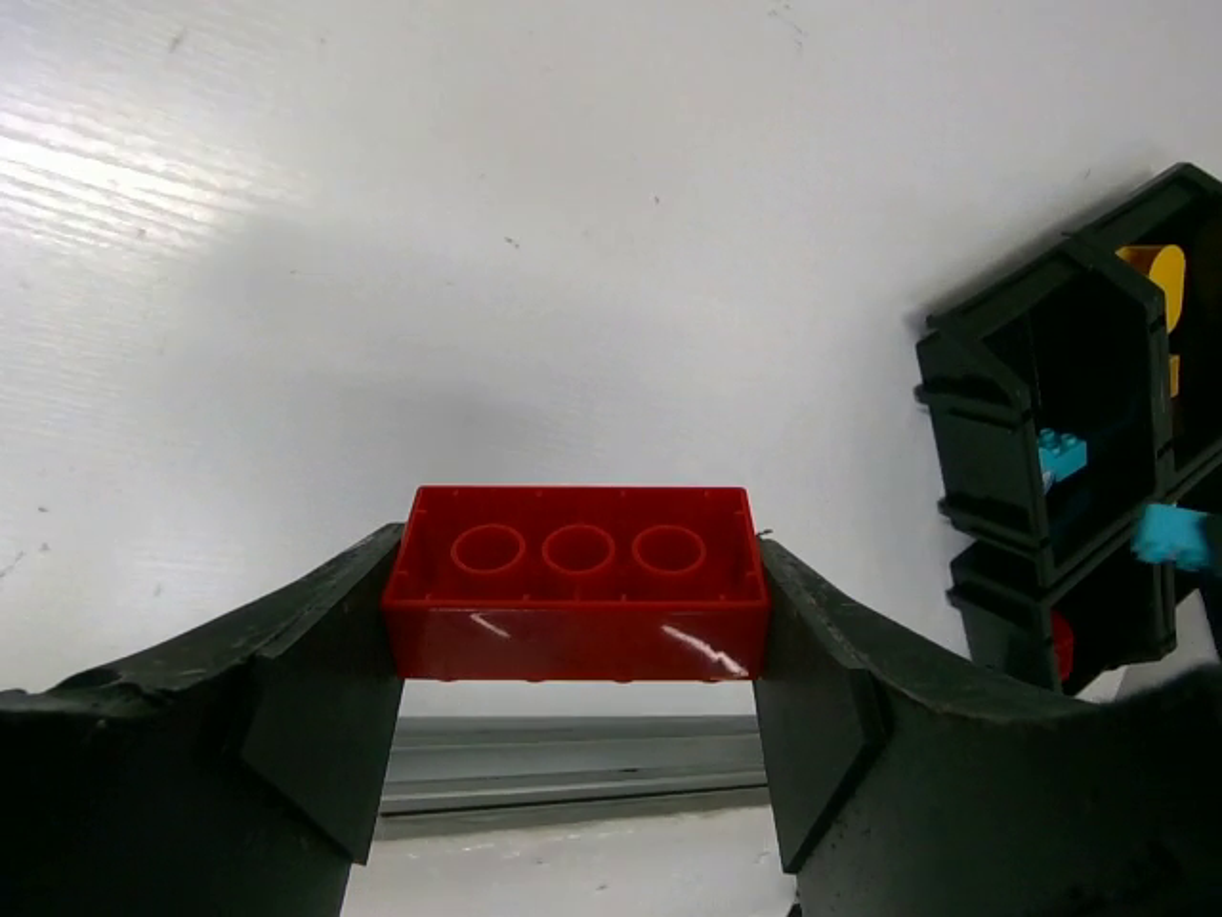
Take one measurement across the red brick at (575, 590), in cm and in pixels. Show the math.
Real span ≈ 3.5 cm
Opposite edges: (575, 488), (575, 679)
Apparent span = 679 - 488 = 191 px
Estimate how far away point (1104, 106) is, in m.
0.49
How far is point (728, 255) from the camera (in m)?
0.39
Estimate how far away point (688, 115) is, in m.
0.36
